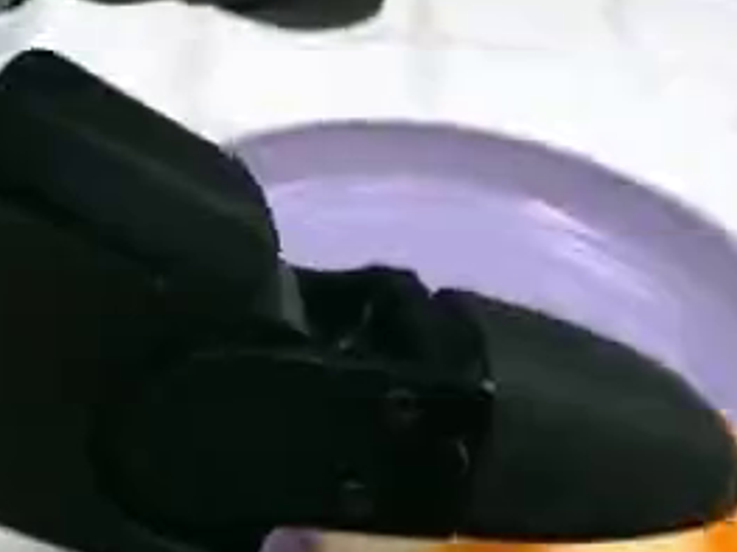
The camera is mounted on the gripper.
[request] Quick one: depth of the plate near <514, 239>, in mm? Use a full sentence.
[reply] The distance from the camera to the plate near <514, 239> is 342 mm.
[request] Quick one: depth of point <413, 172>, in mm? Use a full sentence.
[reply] The distance from the camera to point <413, 172> is 347 mm.
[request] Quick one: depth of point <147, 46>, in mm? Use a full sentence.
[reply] The distance from the camera to point <147, 46> is 414 mm.
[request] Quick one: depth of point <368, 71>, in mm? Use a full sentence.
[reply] The distance from the camera to point <368, 71> is 428 mm.
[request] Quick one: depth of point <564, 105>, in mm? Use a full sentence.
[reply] The distance from the camera to point <564, 105> is 430 mm.
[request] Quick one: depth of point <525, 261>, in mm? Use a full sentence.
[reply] The distance from the camera to point <525, 261> is 336 mm.
